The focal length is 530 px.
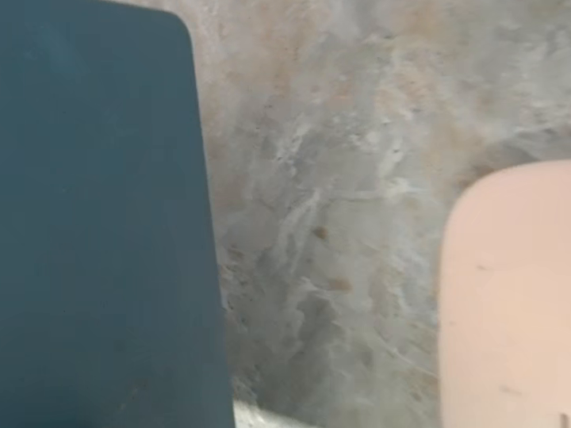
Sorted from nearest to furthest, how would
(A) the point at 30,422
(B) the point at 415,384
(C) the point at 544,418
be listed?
(A) the point at 30,422 < (C) the point at 544,418 < (B) the point at 415,384

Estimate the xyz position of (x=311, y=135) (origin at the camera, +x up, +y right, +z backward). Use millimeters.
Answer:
(26, 7, -198)

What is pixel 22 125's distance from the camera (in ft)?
0.296

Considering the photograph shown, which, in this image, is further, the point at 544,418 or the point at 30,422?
the point at 544,418

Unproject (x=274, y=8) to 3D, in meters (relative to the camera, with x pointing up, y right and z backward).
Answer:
(0.072, -0.006, -0.199)

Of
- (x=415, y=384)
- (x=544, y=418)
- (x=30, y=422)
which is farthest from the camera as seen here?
(x=415, y=384)

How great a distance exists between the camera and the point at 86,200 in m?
0.100

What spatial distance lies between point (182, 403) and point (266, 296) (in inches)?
4.08

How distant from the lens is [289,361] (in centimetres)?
21.6

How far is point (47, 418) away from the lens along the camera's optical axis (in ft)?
0.303

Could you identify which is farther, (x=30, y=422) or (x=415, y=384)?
(x=415, y=384)

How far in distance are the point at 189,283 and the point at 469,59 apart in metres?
0.102

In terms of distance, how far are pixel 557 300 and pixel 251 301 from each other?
0.110 m

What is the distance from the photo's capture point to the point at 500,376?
151 mm

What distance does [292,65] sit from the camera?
0.652 feet

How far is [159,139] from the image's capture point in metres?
0.115

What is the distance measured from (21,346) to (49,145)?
35 mm

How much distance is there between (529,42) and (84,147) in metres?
0.121

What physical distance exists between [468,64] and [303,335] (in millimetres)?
103

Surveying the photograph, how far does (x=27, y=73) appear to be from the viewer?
0.299 feet

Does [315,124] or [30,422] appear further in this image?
[315,124]

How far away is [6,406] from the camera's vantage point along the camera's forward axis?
8.7 centimetres

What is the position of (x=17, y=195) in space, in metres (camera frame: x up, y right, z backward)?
(0.003, -0.049, -0.089)
